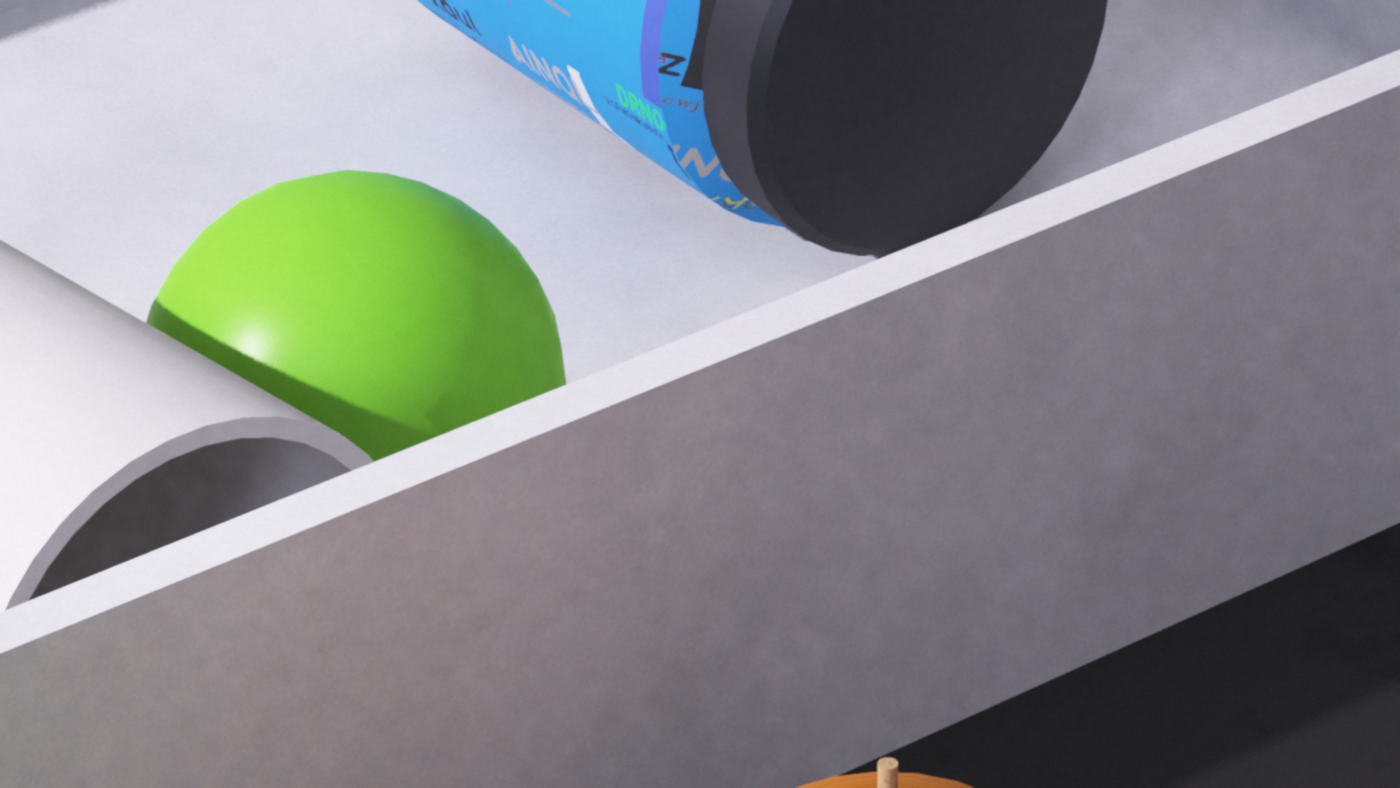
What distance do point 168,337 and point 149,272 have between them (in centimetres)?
13.5

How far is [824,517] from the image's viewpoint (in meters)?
0.877

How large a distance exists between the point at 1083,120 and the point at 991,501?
0.164 m

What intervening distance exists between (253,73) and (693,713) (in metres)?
0.221

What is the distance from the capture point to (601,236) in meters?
1.019

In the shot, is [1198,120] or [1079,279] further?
[1198,120]

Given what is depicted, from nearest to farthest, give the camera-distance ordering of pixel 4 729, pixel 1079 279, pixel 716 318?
pixel 4 729 < pixel 1079 279 < pixel 716 318

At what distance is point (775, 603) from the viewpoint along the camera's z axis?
87.9 cm

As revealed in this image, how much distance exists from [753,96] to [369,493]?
164 millimetres

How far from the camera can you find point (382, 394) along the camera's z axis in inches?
35.30

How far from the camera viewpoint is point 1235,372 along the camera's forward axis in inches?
36.08

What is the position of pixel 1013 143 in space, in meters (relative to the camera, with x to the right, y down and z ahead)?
(0.048, -0.039, 1.009)

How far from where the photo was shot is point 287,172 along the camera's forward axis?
1.037 m

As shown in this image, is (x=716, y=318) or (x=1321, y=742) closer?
(x=1321, y=742)

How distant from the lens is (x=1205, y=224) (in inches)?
35.39

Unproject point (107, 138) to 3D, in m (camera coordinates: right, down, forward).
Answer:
(-0.095, -0.041, 1.047)

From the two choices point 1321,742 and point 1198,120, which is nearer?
point 1321,742

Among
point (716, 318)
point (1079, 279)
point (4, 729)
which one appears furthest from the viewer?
point (716, 318)

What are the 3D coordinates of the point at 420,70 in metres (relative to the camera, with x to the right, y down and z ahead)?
(-0.046, -0.053, 1.064)

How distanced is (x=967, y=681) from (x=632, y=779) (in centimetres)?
5.8

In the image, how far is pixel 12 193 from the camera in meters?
1.032

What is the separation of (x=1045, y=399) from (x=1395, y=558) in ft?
0.255

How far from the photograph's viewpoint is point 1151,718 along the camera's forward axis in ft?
2.994
